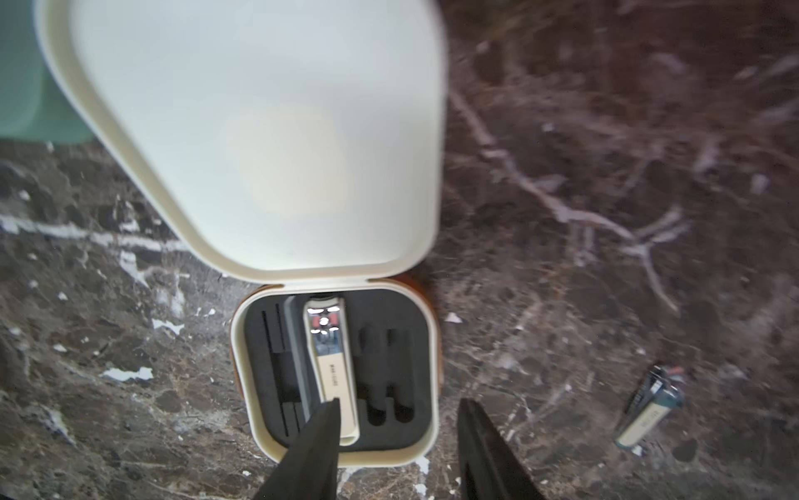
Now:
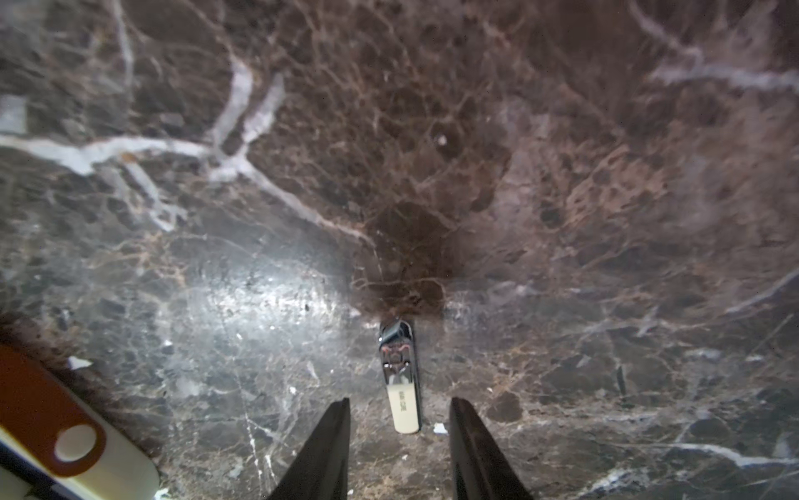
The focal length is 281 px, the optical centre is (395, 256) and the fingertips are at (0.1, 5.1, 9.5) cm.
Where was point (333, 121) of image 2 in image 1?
[700, 249]
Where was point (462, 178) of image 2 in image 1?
[743, 300]
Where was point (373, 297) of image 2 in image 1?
[657, 345]
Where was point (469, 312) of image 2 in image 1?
[703, 376]
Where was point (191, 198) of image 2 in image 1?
[604, 255]
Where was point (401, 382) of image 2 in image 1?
[657, 405]
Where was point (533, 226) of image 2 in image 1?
[765, 340]
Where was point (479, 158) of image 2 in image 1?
[756, 294]
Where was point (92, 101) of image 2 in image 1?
[596, 194]
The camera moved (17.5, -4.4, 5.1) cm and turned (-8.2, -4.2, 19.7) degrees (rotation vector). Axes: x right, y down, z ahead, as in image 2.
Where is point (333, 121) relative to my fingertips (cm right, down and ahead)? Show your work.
In image 1: (700, 249)
Lens distortion: small
Corrected for the turn = (700, 249) rotated by (8.2, 4.2, -19.7) degrees = (733, 85)
Parallax in x = 733 - 333 = 400 px
Pixels from centre = 733 - 395 = 338 px
Depth = (focal length · move right - pixels from centre · move ahead) / parallax = (281 · 17.5 - 338 · 5.1) / 400 = (4917.5 - 1723.8) / 400 = 3193.7 / 400 = 8.0 cm
Right of the camera ≈ -1.8 cm
Down from the camera ≈ -3.6 cm
Offset = (right, down, depth) - fingertips = (-1.8, -3.6, 8.0) - (0.1, 5.1, 9.5) = (-1.9, -8.7, -1.5) cm
Would the fingertips close on that exact spot? no
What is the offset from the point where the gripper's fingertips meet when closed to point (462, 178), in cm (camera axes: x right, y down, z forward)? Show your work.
In image 1: (743, 300)
Lens distortion: small
Corrected for the turn = (743, 300) rotated by (8.2, 4.2, -19.7) degrees = (795, 125)
Parallax in x = 795 - 462 = 333 px
Pixels from centre = 795 - 395 = 400 px
Depth = (focal length · move right - pixels from centre · move ahead) / parallax = (281 · 17.5 - 400 · 5.1) / 333 = (4917.5 - 2040) / 333 = 2877.5 / 333 = 8.6 cm
Right of the camera = (x - centre x) · depth / focal length = (462 - 395) · 8.6 / 281 = 2.1 cm
Down from the camera = (y - centre y) · depth / focal length = (178 - 256) · 8.6 / 281 = -2.4 cm
Offset = (right, down, depth) - fingertips = (2.1, -2.4, 8.6) - (0.1, 5.1, 9.5) = (2.0, -7.5, -0.9) cm
Would the fingertips close on that exact spot? no
